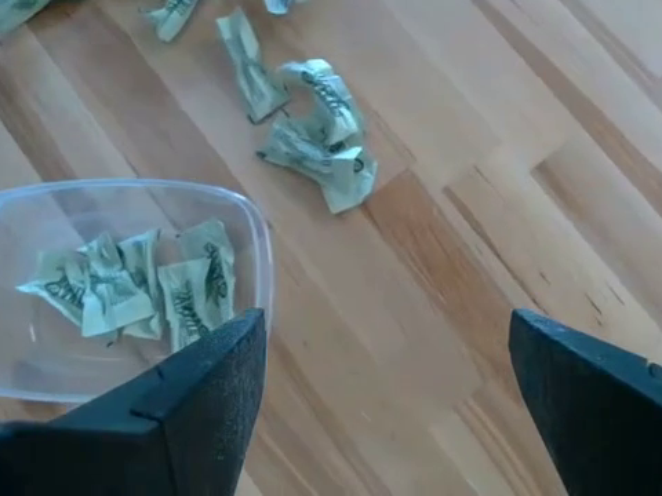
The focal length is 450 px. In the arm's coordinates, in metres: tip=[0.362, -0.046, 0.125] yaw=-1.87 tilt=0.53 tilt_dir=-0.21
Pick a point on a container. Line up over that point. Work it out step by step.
Container: at (15, 353)
Going straight down, the gripper lands at: (385, 325)
Gap right in the image ≈ -0.198 m
Gap up in the image ≈ -0.016 m
Image right, in the arm's axes = (cos(yaw), sin(yaw)) = (cos(-1.87), sin(-1.87)) = (-0.295, -0.956)
Image up, in the arm's axes = (-sin(yaw), cos(yaw)) = (0.956, -0.295)
Move = gap right × image right + gap up × image up = -0.198 × (-0.295, -0.956) + (-0.016) × (0.956, -0.295) = (0.043, 0.194) m
Target = tip + move = (0.362, -0.046) + (0.043, 0.194) = (0.405, 0.148) m
Length of the move = √(0.043² + 0.194²) = 0.199 m
Lined up already (within 0.02 m)? 0.199 ≥ 0.02, so no
